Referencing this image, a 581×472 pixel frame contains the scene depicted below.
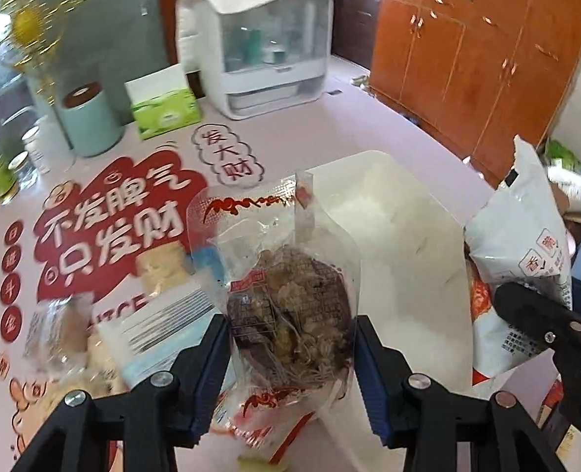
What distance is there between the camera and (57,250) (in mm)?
376

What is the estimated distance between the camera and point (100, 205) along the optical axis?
0.436m

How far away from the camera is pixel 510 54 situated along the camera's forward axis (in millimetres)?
1091

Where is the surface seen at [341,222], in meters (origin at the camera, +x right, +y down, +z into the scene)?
(0.071, -0.018, 0.417)

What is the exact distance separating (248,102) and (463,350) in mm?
565

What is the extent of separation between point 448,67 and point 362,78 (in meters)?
1.012

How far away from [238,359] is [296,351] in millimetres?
25

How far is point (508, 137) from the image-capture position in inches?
53.79

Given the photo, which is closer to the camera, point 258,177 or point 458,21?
point 258,177

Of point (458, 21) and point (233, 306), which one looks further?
point (458, 21)

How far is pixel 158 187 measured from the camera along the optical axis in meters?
0.462

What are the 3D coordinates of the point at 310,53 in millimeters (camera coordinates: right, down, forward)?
(41, -377, 544)

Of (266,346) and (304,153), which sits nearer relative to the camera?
(266,346)

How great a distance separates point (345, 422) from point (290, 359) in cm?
21.7

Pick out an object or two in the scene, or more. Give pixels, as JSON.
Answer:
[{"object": "clear snack packet", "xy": [289, 307]}]

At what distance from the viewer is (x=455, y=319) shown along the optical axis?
32.9cm

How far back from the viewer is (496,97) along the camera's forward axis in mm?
1321

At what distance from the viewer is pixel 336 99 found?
662 mm
